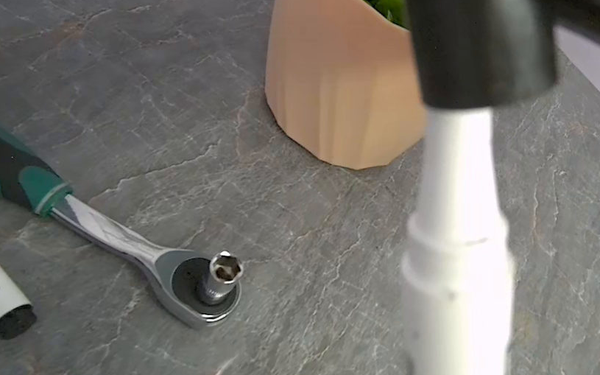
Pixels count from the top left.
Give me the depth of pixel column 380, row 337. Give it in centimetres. 28.1 centimetres
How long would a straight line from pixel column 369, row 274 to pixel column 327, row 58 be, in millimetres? 121 millimetres
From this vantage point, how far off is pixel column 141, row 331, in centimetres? 25.2 centimetres
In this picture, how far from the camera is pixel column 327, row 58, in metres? 0.260 metres
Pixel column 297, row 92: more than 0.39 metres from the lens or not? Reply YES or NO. NO
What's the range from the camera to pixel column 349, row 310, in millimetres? 284 millimetres
